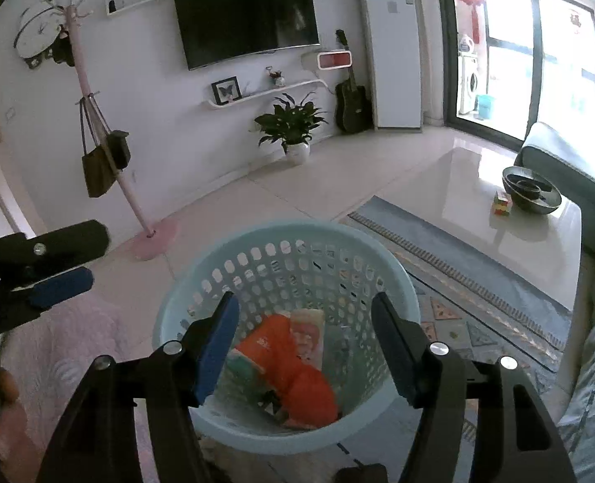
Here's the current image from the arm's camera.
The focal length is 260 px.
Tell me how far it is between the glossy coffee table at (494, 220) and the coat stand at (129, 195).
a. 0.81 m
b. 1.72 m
b
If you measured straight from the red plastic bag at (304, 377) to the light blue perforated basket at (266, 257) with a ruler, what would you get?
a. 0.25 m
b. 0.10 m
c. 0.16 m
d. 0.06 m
c
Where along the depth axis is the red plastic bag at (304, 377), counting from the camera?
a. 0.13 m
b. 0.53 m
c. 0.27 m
c
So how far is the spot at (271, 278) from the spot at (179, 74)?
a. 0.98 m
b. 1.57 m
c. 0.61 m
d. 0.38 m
b
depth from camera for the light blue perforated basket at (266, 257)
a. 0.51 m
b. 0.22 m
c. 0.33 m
c
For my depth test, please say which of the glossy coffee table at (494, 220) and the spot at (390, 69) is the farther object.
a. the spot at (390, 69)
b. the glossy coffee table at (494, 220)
a
